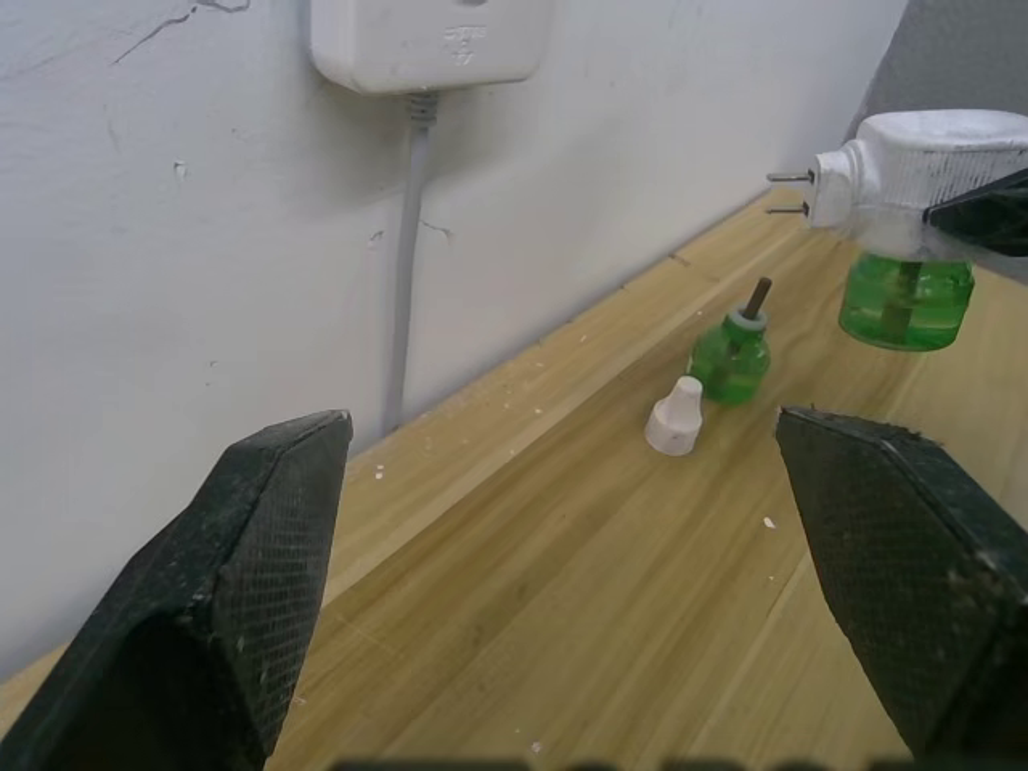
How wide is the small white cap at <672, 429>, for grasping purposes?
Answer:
About 25 mm.
